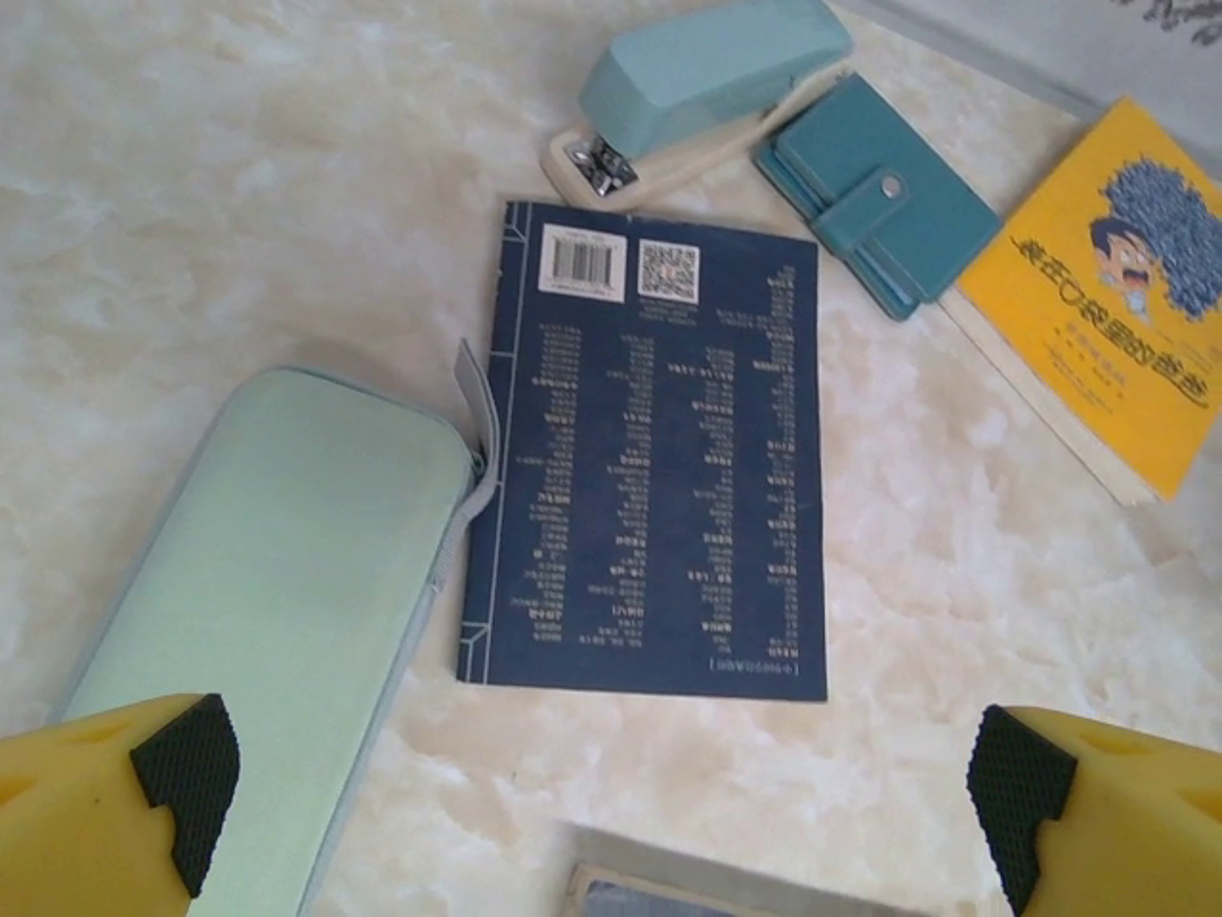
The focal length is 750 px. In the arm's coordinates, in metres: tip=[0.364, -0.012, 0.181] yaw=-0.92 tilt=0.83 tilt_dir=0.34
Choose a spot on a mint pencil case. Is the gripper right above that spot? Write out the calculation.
Mint pencil case: at (268, 593)
Spot straight below the gripper: (436, 723)
Error right in the picture: about -0.053 m
Error up in the picture: about 0.034 m
Picture right, in the arm's axes = (cos(yaw), sin(yaw)) = (cos(-0.92), sin(-0.92)) = (0.606, -0.796)
Picture up, in the arm's axes = (-sin(yaw), cos(yaw)) = (0.796, 0.606)
Move = error right * picture right + error up * picture up = -0.053 * (0.606, -0.796) + 0.034 * (0.796, 0.606) = (-0.005, 0.063) m
Goal = tip + move = (0.364, -0.012) + (-0.005, 0.063) = (0.359, 0.051) m
Length of the move = sqrt((-0.005)^2 + 0.063^2) = 0.063 m
Lined up (within 0.02 m)? 0.063 >= 0.02, so no
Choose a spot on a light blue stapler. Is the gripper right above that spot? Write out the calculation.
Light blue stapler: at (707, 88)
Spot straight below the gripper: (436, 723)
Error right in the picture: about 0.071 m
Error up in the picture: about 0.219 m
Picture right, in the arm's axes = (cos(yaw), sin(yaw)) = (cos(-0.92), sin(-0.92)) = (0.606, -0.796)
Picture up, in the arm's axes = (-sin(yaw), cos(yaw)) = (0.796, 0.606)
Move = error right * picture right + error up * picture up = 0.071 * (0.606, -0.796) + 0.219 * (0.796, 0.606) = (0.217, 0.076) m
Goal = tip + move = (0.364, -0.012) + (0.217, 0.076) = (0.581, 0.064) m
Length of the move = sqrt(0.217^2 + 0.076^2) = 0.230 m
Lined up (within 0.02 m)? 0.230 >= 0.02, so no
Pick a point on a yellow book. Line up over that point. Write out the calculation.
Yellow book: at (1106, 287)
Spot straight below the gripper: (436, 723)
Error right in the picture: about 0.317 m
Error up in the picture: about 0.213 m
Picture right, in the arm's axes = (cos(yaw), sin(yaw)) = (cos(-0.92), sin(-0.92)) = (0.606, -0.796)
Picture up, in the arm's axes = (-sin(yaw), cos(yaw)) = (0.796, 0.606)
Move = error right * picture right + error up * picture up = 0.317 * (0.606, -0.796) + 0.213 * (0.796, 0.606) = (0.362, -0.123) m
Goal = tip + move = (0.364, -0.012) + (0.362, -0.123) = (0.726, -0.135) m
Length of the move = sqrt(0.362^2 + (-0.123)^2) = 0.382 m
Lined up before the move (within 0.02 m)? 0.382 >= 0.02, so no
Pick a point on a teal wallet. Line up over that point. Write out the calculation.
Teal wallet: at (879, 190)
Spot straight below the gripper: (436, 723)
Error right in the picture: about 0.178 m
Error up in the picture: about 0.233 m
Picture right, in the arm's axes = (cos(yaw), sin(yaw)) = (cos(-0.92), sin(-0.92)) = (0.606, -0.796)
Picture up, in the arm's axes = (-sin(yaw), cos(yaw)) = (0.796, 0.606)
Move = error right * picture right + error up * picture up = 0.178 * (0.606, -0.796) + 0.233 * (0.796, 0.606) = (0.293, 0.000) m
Goal = tip + move = (0.364, -0.012) + (0.293, 0.000) = (0.657, -0.012) m
Length of the move = sqrt(0.293^2 + 0.000^2) = 0.293 m
Lined up before the move (within 0.02 m)? 0.293 >= 0.02, so no
